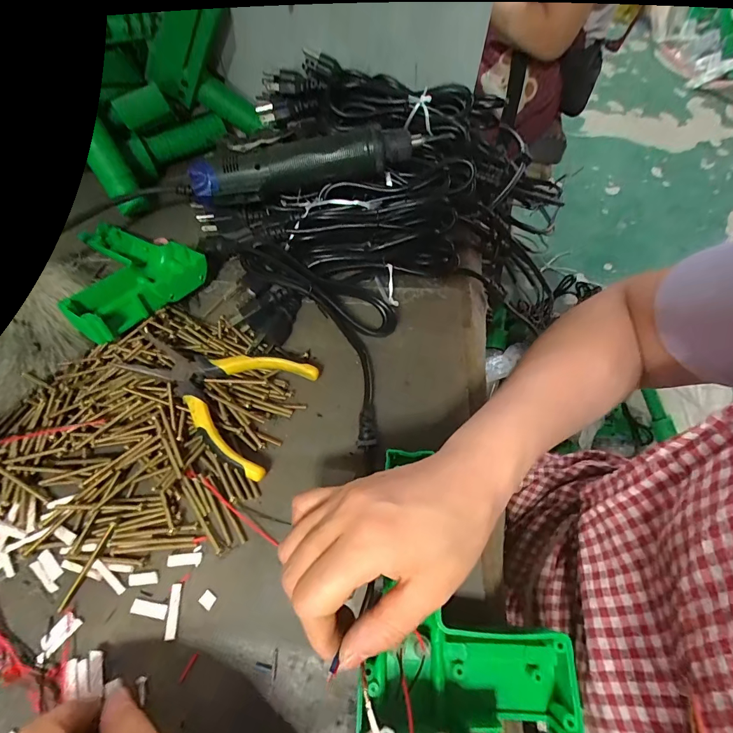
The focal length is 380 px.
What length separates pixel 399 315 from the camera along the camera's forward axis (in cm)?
36.7

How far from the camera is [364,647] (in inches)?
6.88

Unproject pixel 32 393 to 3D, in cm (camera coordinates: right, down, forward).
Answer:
(-26.5, 2.1, 30.4)

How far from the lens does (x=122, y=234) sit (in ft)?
1.307

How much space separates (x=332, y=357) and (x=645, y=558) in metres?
0.256

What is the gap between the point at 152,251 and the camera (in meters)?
0.382

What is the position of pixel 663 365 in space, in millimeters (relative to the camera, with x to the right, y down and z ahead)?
(205, -1, 265)

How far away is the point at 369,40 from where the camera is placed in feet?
1.594

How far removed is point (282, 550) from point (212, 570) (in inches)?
3.38

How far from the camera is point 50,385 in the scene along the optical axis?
307 mm

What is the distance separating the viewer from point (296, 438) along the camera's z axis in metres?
0.304

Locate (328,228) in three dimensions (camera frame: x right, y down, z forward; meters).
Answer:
(-0.039, -0.142, 0.394)

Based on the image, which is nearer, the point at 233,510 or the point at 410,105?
the point at 233,510

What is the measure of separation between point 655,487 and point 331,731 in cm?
22.8

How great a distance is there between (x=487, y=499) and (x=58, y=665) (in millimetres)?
272

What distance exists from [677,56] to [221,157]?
2.684 metres

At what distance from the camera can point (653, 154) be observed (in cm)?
169.9

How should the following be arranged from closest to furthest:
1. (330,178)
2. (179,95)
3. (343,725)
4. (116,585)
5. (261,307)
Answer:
(343,725)
(116,585)
(261,307)
(330,178)
(179,95)

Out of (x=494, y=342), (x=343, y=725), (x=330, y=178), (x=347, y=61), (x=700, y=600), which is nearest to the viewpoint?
(x=700, y=600)

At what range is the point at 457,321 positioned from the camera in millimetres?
365

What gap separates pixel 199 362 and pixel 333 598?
0.206 m

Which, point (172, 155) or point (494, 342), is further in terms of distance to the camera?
point (494, 342)

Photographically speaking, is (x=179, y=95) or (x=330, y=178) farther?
(x=179, y=95)
